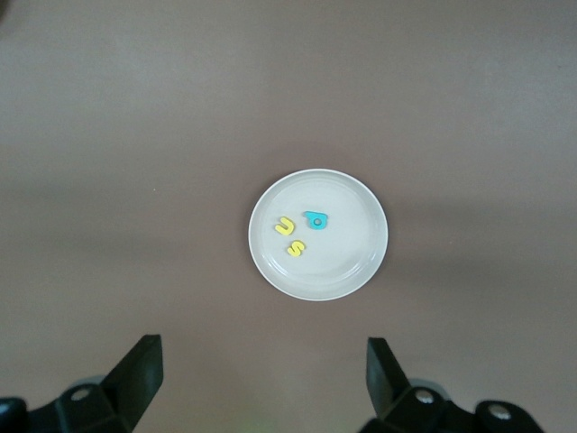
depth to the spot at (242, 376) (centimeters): 59
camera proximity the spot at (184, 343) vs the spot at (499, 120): spot at (499, 120)
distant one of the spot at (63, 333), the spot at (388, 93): spot at (63, 333)
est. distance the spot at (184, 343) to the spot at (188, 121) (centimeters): 36
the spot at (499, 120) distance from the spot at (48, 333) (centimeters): 78
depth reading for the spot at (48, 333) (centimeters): 59
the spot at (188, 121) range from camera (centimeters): 49
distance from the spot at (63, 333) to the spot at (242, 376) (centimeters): 32
